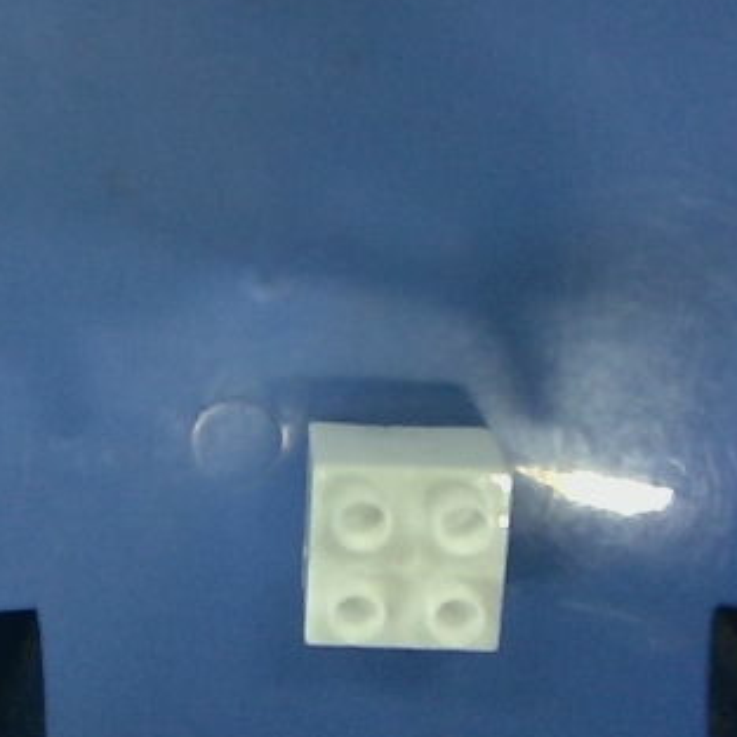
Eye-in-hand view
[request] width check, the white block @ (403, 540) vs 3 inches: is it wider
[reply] No
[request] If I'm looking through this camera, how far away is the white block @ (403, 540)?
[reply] Depth: 0.173 metres.
